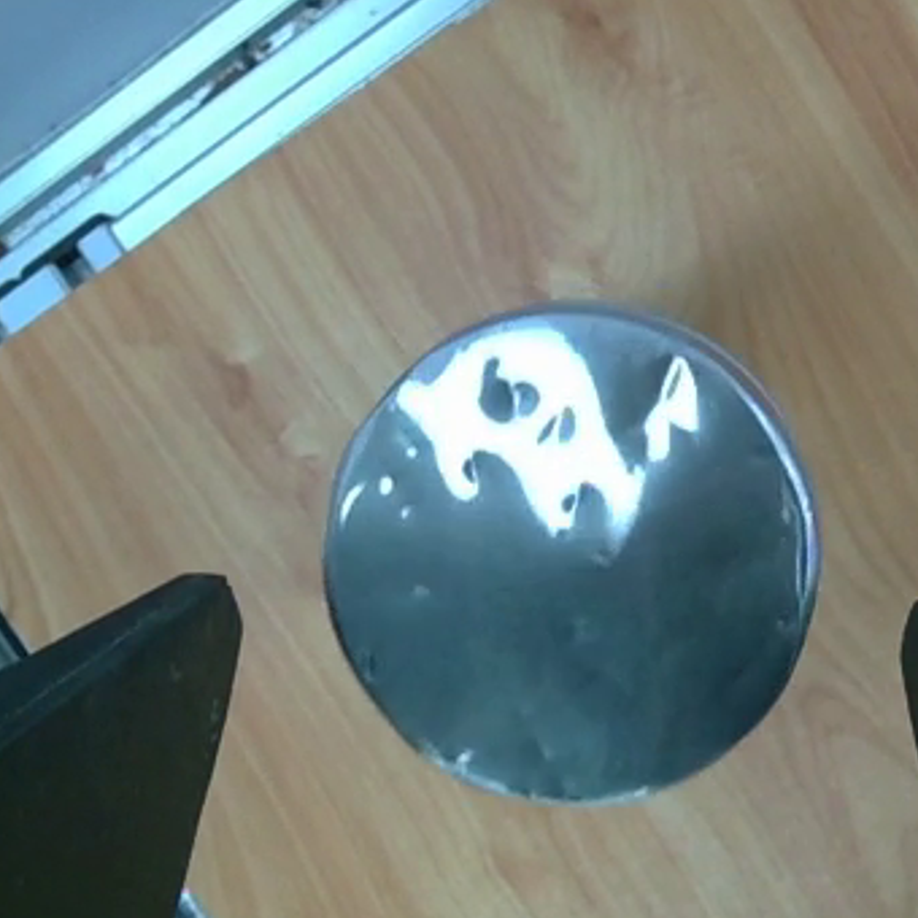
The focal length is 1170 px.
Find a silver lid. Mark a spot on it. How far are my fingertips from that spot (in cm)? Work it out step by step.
Where the fingertips would meet: pixel (563, 619), depth: about 14.9 cm
Silver lid: pixel (576, 522), depth: about 12.7 cm
Forward = object depth - fingertip depth = 12.7 - 14.9 = -2.2 cm
Right of the fingertips: about 0.2 cm
Down from the fingertips: about -1.3 cm
Straight-line distance = sqrt(forward^2 + right^2 + down^2) = sqrt((-2.2)^2 + 0.2^2 + (-1.3)^2) = 2.6 cm
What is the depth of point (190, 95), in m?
0.316
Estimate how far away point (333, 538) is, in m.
0.130
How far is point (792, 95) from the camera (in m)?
0.266
